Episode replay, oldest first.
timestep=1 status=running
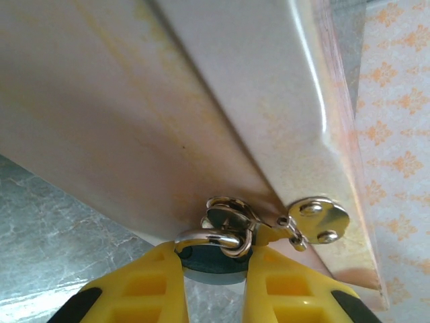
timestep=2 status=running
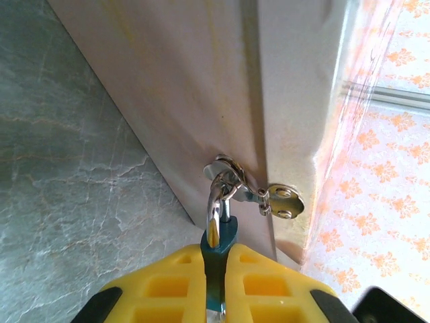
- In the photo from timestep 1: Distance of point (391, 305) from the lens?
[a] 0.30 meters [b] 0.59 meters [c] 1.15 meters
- [b] 0.59 meters
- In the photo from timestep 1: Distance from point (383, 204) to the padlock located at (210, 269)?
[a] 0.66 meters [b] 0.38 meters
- [a] 0.66 meters
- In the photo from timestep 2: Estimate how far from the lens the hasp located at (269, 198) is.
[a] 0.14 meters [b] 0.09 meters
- [b] 0.09 meters
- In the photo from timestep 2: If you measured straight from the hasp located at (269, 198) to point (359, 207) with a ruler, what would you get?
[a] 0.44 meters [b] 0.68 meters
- [b] 0.68 meters
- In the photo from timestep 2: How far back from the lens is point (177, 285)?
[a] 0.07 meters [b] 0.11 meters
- [a] 0.07 meters
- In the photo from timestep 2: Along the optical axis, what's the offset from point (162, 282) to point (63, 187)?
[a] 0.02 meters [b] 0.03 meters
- [b] 0.03 meters
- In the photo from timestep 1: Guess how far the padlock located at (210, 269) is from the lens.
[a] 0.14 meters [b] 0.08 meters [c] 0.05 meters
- [b] 0.08 meters
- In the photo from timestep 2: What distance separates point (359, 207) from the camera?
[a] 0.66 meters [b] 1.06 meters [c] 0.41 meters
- [a] 0.66 meters
